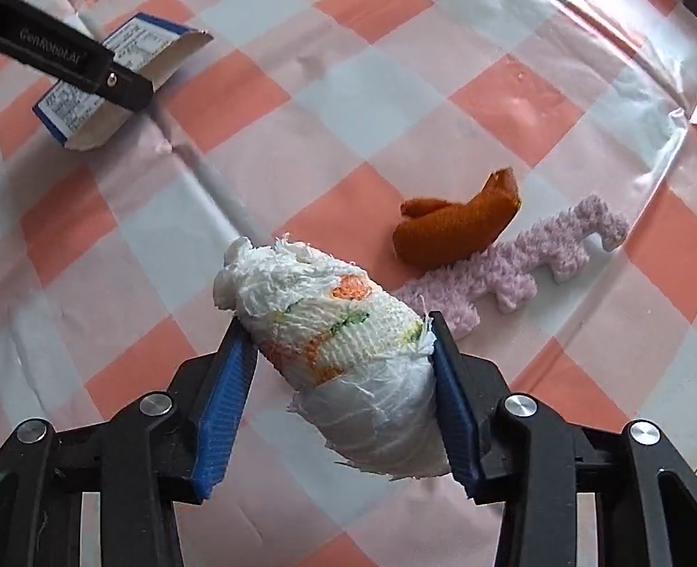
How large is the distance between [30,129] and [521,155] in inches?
11.63

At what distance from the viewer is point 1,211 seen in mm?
195

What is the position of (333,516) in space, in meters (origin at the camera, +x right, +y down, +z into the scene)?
(-0.005, 0.090, 0.149)

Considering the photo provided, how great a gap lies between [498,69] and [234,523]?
0.25 meters

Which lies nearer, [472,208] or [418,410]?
[418,410]

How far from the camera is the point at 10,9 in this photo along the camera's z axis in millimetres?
84

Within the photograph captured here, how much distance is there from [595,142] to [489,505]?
0.18m

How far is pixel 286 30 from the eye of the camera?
222 millimetres

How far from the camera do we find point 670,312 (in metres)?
0.16

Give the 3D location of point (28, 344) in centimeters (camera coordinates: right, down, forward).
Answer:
(-15.8, 3.7, 17.2)

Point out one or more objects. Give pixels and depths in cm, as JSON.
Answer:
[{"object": "orange cloth scrap", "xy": [457, 226], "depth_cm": 15.8}, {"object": "box", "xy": [144, 41], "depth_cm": 18.7}, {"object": "red-and-white checked table", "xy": [342, 40], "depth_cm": 21.7}, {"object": "pink foam strip", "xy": [524, 265], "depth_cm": 16.5}]

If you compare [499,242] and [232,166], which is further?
[232,166]

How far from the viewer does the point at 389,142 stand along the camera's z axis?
0.20 m

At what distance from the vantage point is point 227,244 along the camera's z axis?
18.3 centimetres

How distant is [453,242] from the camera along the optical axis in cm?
16.1

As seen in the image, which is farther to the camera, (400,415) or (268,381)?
(268,381)

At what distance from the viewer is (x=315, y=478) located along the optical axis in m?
0.15
